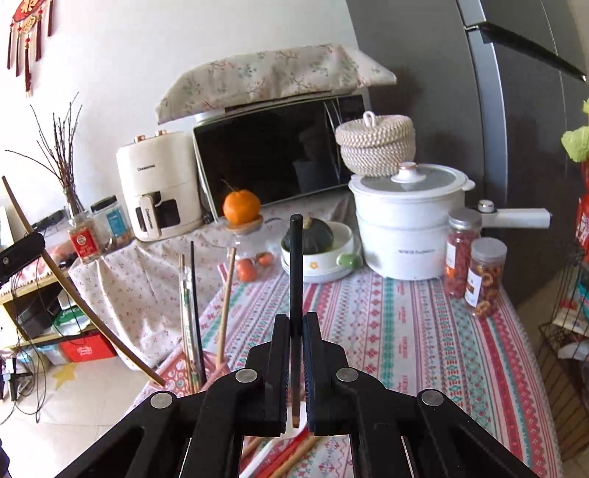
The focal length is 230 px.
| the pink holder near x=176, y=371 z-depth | 291mm |
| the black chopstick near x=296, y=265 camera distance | 130mm |
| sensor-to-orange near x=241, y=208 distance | 568mm |
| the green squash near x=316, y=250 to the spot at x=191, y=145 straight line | 504mm |
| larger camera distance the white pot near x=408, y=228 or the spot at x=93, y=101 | The spot at x=93, y=101 |
